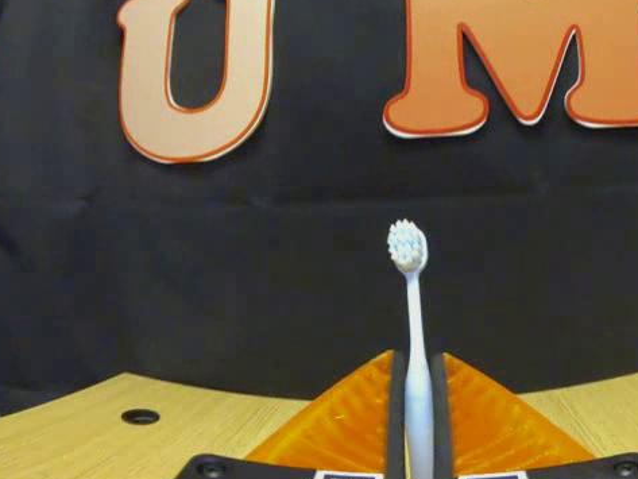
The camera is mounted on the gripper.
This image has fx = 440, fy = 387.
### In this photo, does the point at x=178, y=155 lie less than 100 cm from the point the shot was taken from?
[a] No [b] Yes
b

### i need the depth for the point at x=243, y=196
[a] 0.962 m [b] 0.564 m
b

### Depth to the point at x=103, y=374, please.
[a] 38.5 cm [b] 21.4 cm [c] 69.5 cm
c

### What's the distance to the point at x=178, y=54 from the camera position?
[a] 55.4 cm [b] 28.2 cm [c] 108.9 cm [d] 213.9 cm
a

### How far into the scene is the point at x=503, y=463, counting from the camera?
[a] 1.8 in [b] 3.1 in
b

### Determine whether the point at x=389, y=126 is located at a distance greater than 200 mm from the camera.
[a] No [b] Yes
b

